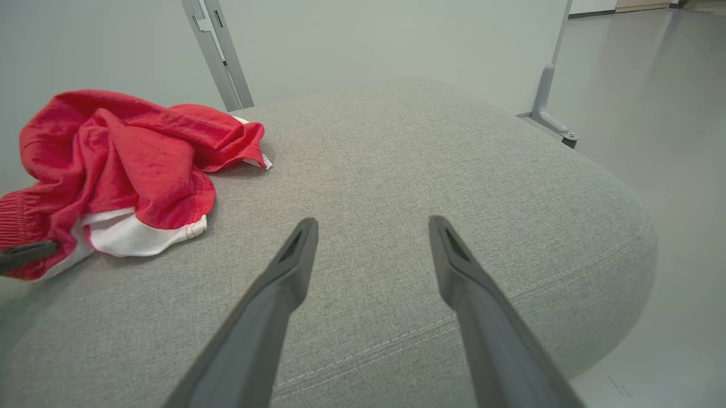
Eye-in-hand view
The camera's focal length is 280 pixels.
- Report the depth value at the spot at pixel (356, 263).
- 22.4 cm
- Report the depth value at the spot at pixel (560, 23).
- 86.8 cm
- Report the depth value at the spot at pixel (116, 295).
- 21.1 cm
